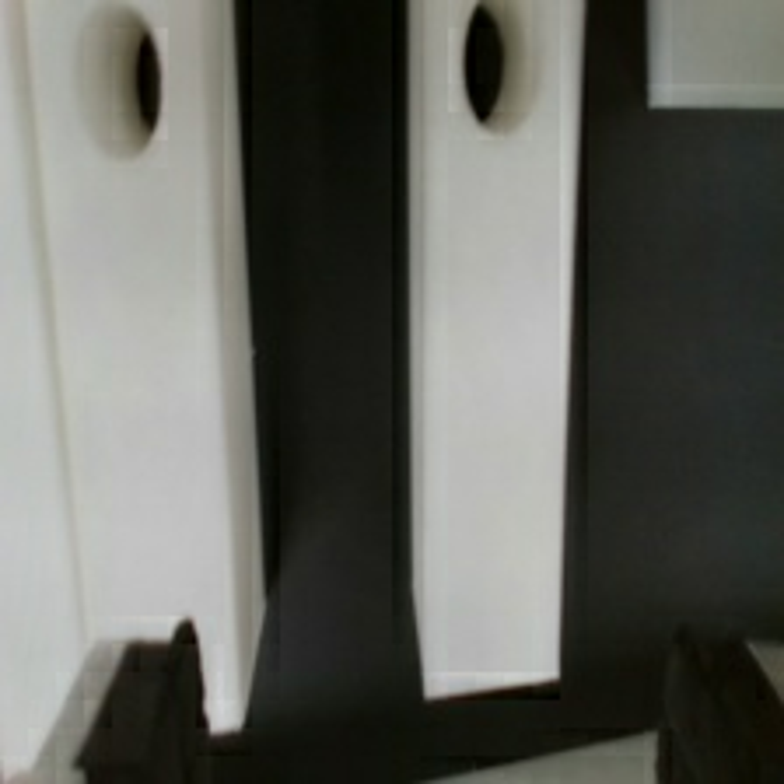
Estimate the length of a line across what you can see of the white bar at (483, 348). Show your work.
Physical size ≈ 3.2 cm
Edges: (414, 348), (568, 348)
Size in the image = 568 − 414 = 154 px
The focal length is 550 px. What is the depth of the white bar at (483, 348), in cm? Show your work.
Depth = focal length × physical size / size in the image = 550 × 3.2 / 154 = 11.4 cm
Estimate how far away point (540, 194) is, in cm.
10.9
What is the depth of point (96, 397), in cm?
10.7
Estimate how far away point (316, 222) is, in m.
0.135
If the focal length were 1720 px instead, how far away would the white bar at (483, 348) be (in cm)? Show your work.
Depth = focal length × physical size / size in the image = 1720 × 3.2 / 154 = 35.7 cm
